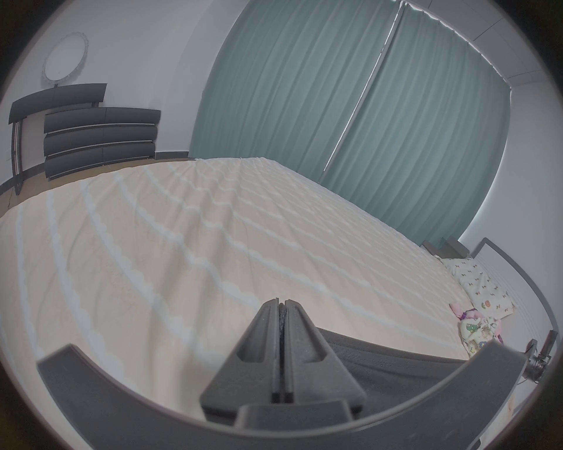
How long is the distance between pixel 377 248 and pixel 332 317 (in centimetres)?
40.4

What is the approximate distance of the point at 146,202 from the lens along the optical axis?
0.730ft

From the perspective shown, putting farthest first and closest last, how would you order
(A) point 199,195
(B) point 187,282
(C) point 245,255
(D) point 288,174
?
1. (D) point 288,174
2. (A) point 199,195
3. (C) point 245,255
4. (B) point 187,282

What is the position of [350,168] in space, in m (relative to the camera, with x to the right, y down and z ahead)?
(0.622, -0.502, 1.227)

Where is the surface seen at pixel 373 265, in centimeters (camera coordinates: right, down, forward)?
(25.6, 11.0, 37.1)

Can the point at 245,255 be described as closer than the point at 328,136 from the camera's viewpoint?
Yes

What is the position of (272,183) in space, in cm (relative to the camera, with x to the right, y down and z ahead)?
(-3.1, -16.4, 59.5)

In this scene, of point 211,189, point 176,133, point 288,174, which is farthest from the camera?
point 176,133

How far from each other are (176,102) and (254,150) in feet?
3.521

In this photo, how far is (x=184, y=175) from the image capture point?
353 mm

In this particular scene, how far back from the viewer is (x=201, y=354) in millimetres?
99

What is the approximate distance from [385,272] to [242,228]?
0.397m

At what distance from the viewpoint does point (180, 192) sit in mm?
289

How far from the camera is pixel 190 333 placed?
109 millimetres

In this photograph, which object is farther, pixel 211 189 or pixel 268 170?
pixel 268 170

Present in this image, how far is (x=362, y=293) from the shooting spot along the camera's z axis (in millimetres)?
256

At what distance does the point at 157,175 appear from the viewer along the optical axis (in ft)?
0.962

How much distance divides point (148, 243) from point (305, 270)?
243 mm

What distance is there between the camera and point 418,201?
3.648 feet

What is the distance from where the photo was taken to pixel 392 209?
48.51 inches

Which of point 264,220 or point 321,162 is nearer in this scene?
point 264,220

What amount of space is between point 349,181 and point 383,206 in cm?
39.6

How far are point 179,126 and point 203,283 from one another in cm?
208.0
